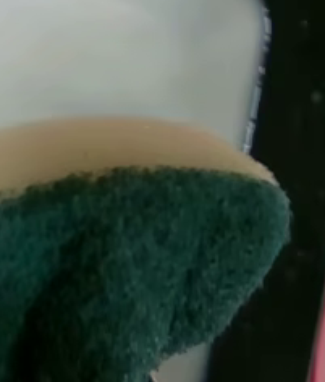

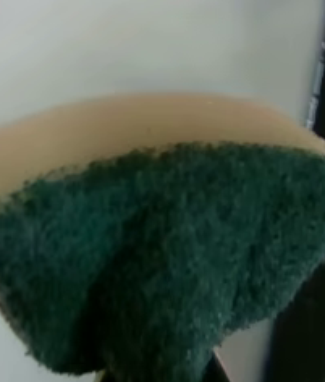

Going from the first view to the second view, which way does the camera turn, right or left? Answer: Left.
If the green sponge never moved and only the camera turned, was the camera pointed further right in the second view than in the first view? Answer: No.
